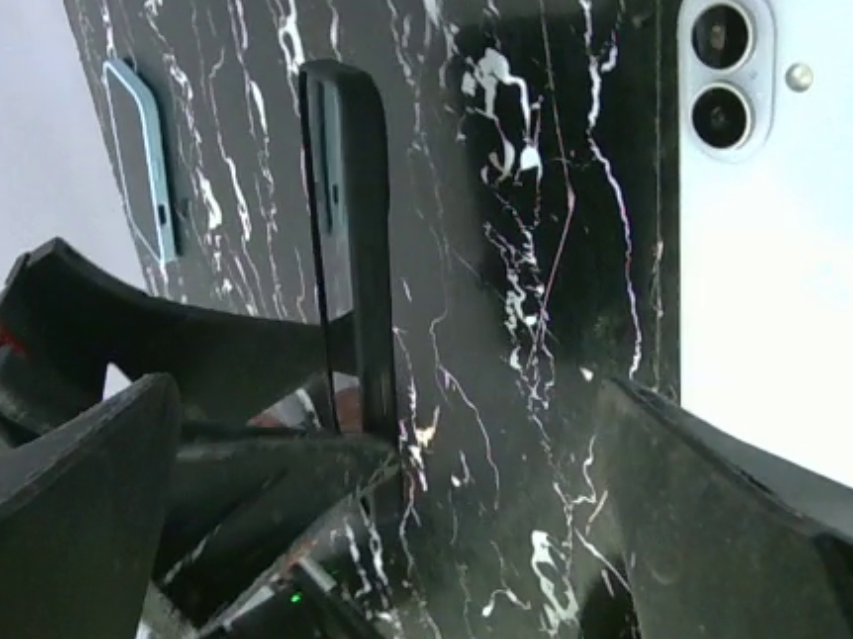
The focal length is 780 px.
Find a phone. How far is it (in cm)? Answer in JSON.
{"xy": [135, 119], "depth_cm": 54.0}
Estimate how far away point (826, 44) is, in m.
0.15
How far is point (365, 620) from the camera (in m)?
0.55
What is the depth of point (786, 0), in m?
0.15
